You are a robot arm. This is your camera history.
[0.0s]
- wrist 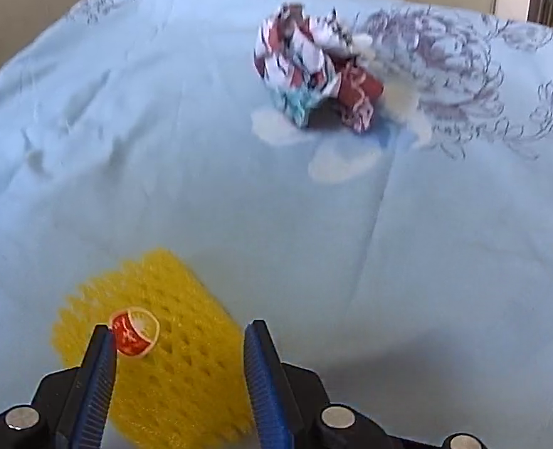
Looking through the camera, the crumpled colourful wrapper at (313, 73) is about 20.3 cm away.
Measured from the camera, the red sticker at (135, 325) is 14.3 cm away.
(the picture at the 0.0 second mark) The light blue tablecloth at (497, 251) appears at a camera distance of 17.3 cm.
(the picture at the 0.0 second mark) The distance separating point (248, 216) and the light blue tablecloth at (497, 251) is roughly 11.2 cm.
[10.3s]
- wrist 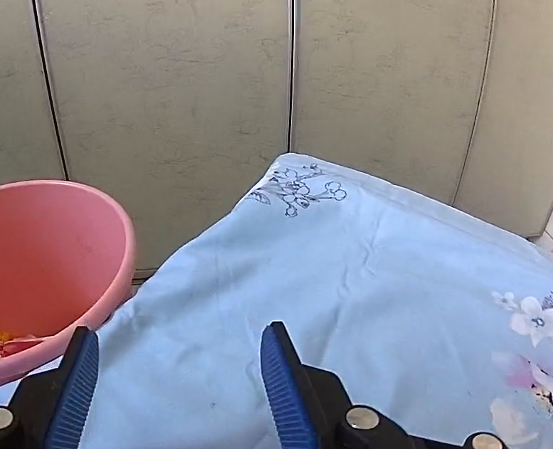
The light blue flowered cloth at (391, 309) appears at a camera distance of 28.4 cm.
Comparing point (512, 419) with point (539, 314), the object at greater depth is point (539, 314).
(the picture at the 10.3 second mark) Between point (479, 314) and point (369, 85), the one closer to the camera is point (479, 314).
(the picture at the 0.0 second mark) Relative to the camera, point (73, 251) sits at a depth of 18.6 cm.
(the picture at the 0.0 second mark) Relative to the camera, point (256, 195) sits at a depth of 20.2 cm.
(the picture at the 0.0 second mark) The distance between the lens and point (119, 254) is 18.4 cm.
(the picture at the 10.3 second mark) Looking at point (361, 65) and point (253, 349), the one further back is point (361, 65).
